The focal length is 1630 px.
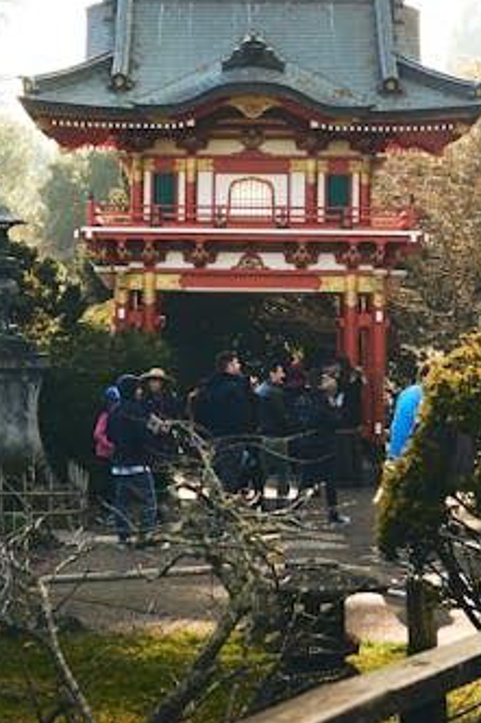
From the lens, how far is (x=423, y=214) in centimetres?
3278

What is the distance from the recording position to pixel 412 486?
903cm

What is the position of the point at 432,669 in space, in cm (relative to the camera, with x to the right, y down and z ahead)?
(45, 72, 383)

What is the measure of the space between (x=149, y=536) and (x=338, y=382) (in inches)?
590

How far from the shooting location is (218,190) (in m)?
32.1

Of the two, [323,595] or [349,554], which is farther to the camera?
[349,554]

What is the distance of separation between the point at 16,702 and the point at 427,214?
23317 mm

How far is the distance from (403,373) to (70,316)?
33.7 ft

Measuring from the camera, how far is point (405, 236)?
30173 millimetres

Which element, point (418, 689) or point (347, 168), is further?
point (347, 168)

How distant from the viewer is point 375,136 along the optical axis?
31.6 metres

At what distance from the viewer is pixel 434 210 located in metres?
31.5

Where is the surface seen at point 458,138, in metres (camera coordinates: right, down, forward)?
(4.26, -4.37, 31.79)

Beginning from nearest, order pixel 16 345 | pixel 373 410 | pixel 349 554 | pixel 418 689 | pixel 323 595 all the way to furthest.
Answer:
1. pixel 418 689
2. pixel 323 595
3. pixel 349 554
4. pixel 16 345
5. pixel 373 410

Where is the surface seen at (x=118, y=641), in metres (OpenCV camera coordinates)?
(-0.84, 1.93, 11.33)

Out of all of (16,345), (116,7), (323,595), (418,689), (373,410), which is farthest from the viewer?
(116,7)

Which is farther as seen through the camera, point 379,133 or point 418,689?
point 379,133

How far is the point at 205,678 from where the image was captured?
6034 mm

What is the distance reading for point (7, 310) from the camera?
1954 cm

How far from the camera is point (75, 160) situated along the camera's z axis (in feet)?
174

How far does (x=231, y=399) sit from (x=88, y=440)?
563 cm

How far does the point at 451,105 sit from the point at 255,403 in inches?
577

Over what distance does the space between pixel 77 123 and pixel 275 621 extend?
2412 cm
